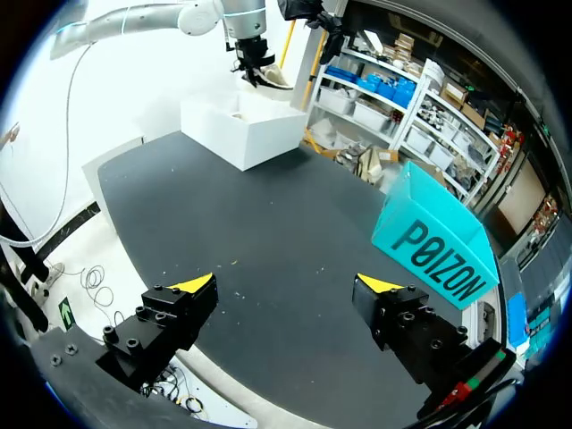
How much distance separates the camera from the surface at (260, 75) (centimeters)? approx. 44.8 centimeters
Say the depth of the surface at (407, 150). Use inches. approx. 69.7 inches
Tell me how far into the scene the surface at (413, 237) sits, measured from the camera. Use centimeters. approx. 34.8 centimeters
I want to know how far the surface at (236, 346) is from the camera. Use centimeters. approx. 21.8 centimeters
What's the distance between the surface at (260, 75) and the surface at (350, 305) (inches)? approx. 24.6 inches
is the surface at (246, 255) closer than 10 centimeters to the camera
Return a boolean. false
